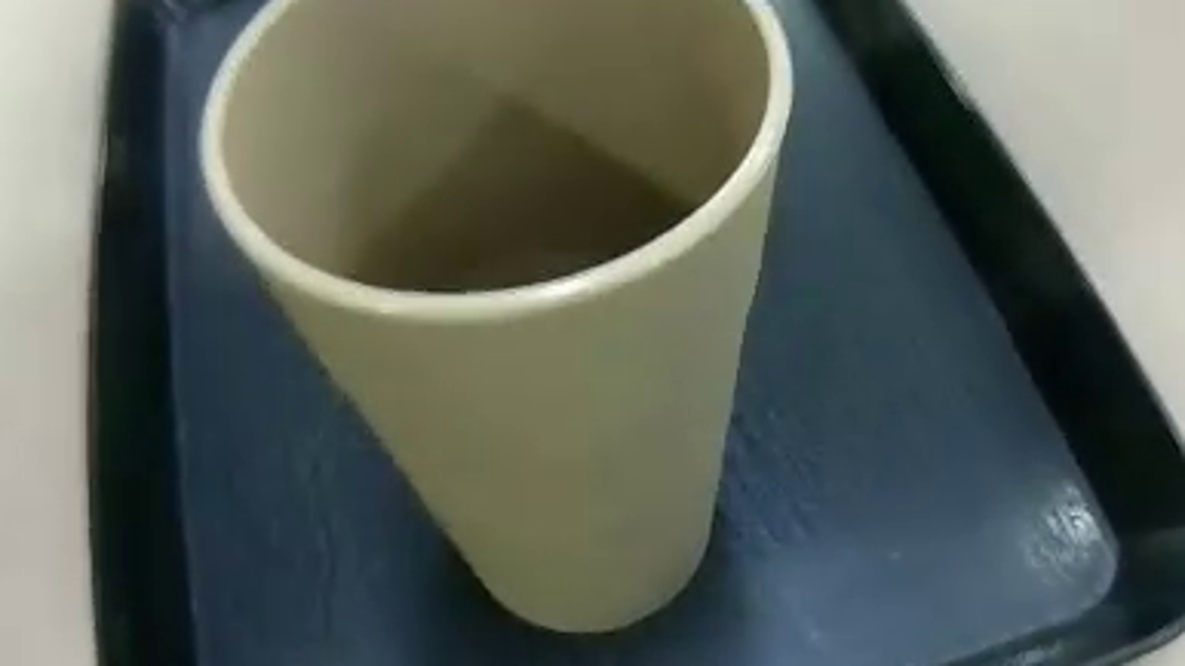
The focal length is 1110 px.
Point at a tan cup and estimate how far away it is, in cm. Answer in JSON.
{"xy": [492, 136], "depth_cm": 21.6}
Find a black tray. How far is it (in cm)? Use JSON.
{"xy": [965, 495], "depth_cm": 29.9}
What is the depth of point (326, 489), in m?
0.308
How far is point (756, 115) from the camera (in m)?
0.166
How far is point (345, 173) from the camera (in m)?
0.195
